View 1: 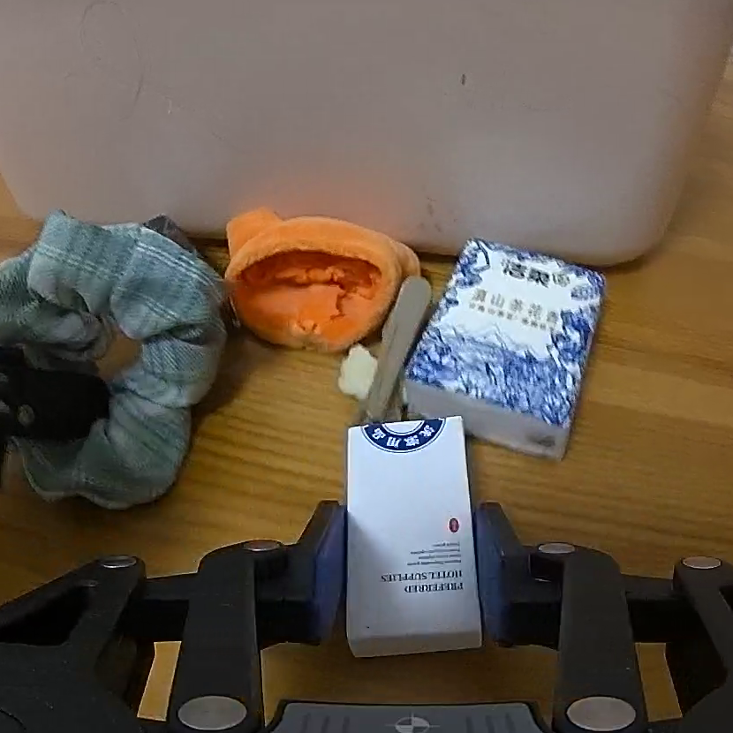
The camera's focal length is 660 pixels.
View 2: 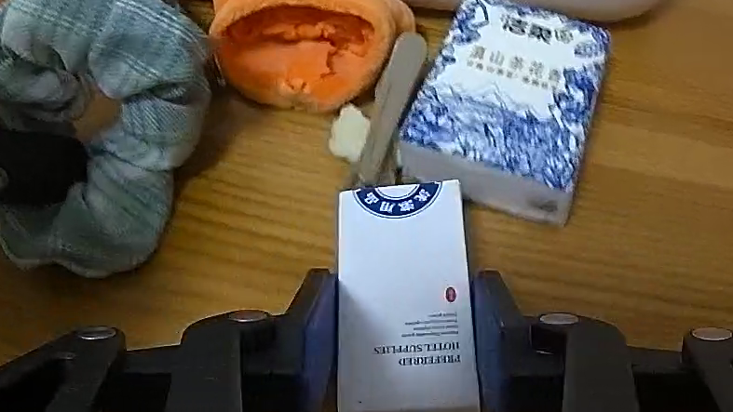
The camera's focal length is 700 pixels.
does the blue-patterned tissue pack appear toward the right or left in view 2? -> right
